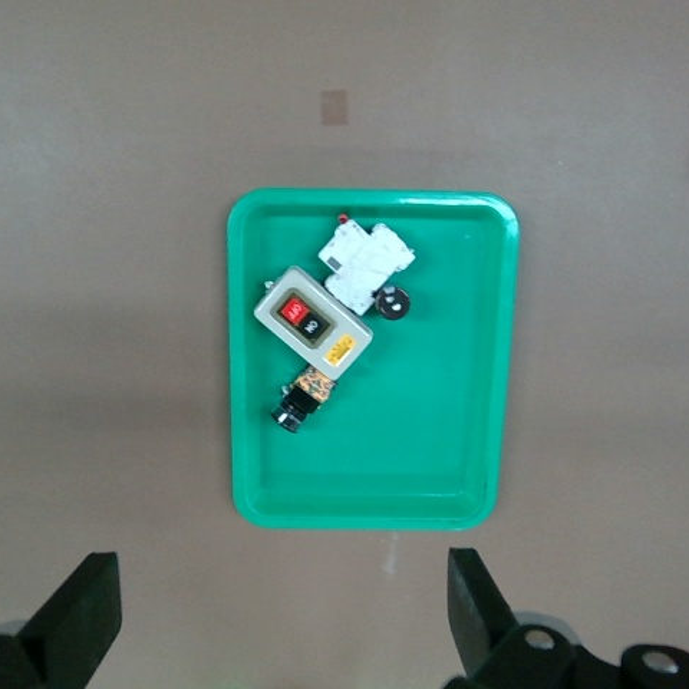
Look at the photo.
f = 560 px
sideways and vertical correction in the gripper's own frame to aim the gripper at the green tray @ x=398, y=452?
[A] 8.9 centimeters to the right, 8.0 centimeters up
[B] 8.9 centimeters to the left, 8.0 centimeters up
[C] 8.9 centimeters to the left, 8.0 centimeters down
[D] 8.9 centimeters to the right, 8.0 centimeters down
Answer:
[D] 8.9 centimeters to the right, 8.0 centimeters down
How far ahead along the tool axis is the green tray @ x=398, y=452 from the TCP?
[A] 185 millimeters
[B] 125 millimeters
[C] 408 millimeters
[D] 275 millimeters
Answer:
[C] 408 millimeters
